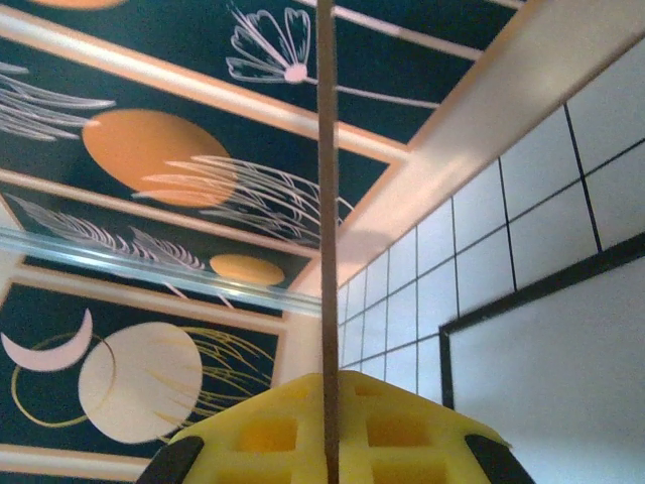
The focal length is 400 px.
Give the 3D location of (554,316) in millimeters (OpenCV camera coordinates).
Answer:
(218, 65, 370)

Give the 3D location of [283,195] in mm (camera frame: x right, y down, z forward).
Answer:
(-63, -83, 651)

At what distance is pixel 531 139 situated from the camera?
1.494ft

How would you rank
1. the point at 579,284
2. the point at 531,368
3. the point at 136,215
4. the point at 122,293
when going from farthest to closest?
the point at 122,293 > the point at 136,215 > the point at 531,368 > the point at 579,284

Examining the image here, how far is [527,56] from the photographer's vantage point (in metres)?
0.386

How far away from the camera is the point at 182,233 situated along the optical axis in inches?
31.91

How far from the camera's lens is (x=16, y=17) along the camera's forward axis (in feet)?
1.342

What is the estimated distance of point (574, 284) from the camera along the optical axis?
35.7 cm

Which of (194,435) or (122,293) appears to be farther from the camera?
(122,293)

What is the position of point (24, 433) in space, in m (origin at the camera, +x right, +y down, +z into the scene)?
(-0.585, 0.367, 0.775)

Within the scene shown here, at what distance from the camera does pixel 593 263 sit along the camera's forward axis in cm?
34.2

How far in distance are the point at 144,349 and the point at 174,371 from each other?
0.279ft

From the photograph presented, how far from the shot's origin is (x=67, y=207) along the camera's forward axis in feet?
2.522

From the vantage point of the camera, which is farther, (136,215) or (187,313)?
(187,313)

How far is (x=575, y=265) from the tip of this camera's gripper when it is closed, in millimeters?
351

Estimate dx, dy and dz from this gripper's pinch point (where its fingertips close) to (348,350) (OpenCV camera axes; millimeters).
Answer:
(52, 183, 738)

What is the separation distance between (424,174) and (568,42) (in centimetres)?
23.0

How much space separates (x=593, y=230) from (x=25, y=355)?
1.016 m

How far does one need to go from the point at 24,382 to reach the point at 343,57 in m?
0.884

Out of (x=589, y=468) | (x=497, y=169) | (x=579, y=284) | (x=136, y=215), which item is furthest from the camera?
(x=136, y=215)

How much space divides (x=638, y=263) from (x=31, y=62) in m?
0.646

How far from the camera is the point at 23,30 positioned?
422mm

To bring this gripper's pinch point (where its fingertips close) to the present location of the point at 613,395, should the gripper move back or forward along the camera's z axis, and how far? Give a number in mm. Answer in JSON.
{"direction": "forward", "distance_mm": 210}

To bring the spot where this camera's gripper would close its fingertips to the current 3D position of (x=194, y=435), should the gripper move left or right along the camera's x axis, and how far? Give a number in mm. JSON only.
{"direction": "left", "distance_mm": 23}

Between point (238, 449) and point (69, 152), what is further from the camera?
point (69, 152)

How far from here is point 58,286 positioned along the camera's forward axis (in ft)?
2.940

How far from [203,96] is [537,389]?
480 mm
